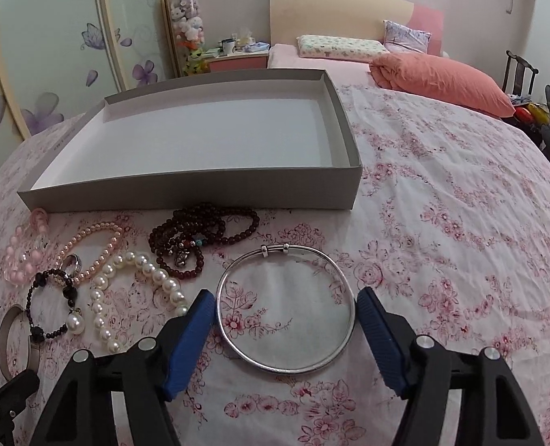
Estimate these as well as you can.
[request] what depth is the spot at (168, 368) at
[reply] I'd estimate 62 millimetres.
[request] I'd like to know the distance between the spot at (168, 368) and the spot at (286, 103).
[reply] Looks like 276 millimetres.
[request] Which one is farther, camera-wise: the spot at (123, 203) or the spot at (355, 37)?
[reply] The spot at (355, 37), it's more distant.
[request] Next, the distance between the spot at (355, 37) and the spot at (123, 203).
[reply] Best guess: 2229 millimetres.
